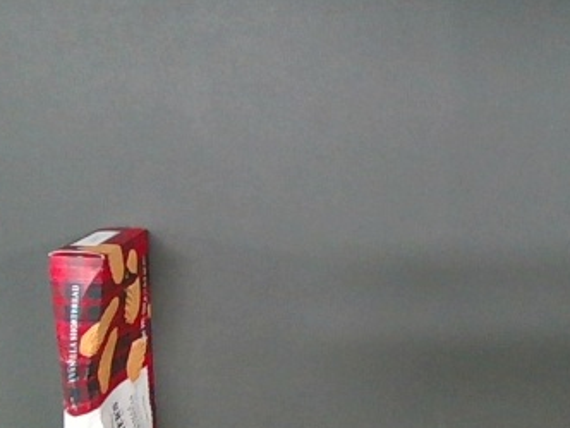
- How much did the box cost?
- I can't tell the price of the box from the photo.
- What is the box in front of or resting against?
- The box is against a plain grey surface.
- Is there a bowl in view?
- No, there isn't.
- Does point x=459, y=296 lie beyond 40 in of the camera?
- Nope.
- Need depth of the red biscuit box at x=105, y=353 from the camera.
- 18.9 in.
